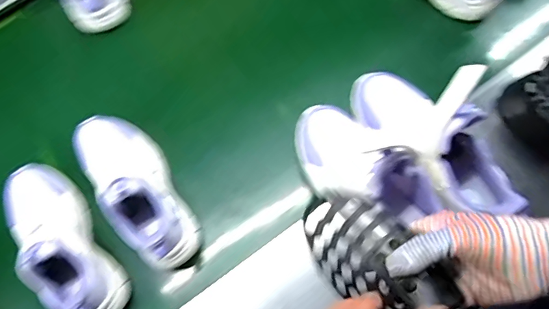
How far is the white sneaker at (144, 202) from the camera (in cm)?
63.7
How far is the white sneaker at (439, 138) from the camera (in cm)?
58.5
